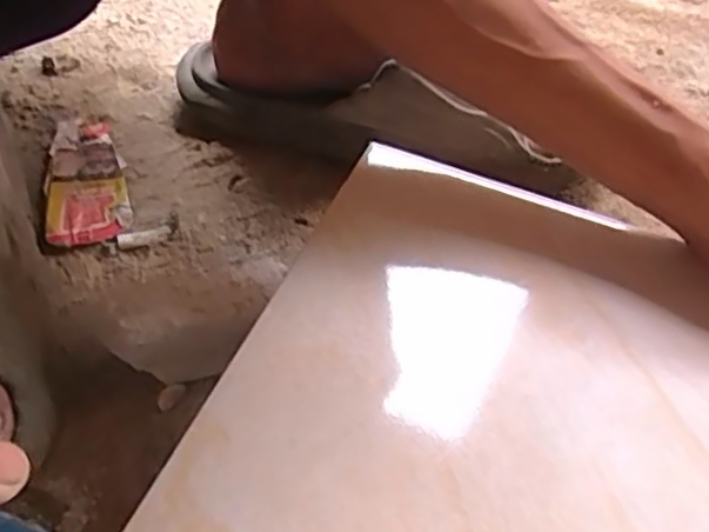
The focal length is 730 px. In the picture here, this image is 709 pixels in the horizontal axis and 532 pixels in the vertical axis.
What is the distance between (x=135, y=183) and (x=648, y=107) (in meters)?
0.33

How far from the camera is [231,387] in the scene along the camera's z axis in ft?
1.03

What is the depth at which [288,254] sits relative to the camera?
47.3 cm

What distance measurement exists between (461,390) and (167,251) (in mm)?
233

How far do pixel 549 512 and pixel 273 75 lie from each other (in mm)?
340

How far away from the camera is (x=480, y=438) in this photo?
0.31 meters

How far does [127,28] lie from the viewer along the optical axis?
61.5 centimetres

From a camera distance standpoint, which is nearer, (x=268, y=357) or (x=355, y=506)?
(x=355, y=506)

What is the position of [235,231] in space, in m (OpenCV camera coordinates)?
(-0.078, -0.023, 0.481)

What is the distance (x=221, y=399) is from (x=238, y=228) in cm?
19.2

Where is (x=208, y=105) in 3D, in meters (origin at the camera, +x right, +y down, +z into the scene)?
(-0.104, -0.115, 0.522)

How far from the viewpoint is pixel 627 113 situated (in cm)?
33.8

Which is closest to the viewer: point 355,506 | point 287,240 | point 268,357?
point 355,506

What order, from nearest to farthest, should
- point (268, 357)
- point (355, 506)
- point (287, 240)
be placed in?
point (355, 506)
point (268, 357)
point (287, 240)

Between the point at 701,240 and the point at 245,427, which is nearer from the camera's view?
the point at 245,427

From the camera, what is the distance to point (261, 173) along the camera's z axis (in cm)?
52.0

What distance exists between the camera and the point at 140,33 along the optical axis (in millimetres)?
612

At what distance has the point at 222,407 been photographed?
0.31m

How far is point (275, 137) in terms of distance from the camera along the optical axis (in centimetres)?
51.5

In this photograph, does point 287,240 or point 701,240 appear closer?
point 701,240

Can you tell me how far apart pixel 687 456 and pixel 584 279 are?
0.10 m

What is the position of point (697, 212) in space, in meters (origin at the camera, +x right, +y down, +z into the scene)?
(0.161, -0.025, 0.342)

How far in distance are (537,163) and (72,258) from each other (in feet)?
1.01
